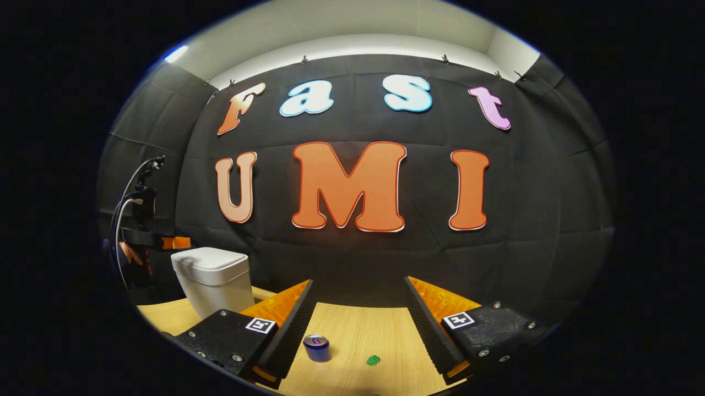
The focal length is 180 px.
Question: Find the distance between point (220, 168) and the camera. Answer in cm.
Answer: ~59 cm

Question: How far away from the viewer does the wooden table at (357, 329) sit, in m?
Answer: ~0.45 m

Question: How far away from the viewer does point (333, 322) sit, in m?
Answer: ~0.49 m

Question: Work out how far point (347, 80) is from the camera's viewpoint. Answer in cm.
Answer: ~56 cm

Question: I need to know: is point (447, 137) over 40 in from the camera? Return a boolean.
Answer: False

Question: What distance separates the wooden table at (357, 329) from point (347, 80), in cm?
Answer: ~107 cm

